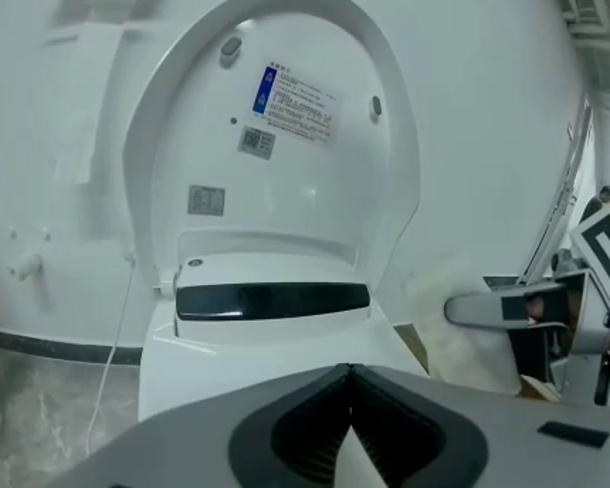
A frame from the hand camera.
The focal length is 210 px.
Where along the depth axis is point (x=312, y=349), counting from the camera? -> approximately 0.29 m
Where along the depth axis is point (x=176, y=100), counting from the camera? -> approximately 0.25 m
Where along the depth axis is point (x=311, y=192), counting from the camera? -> approximately 0.35 m
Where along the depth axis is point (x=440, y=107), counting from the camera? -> approximately 0.55 m
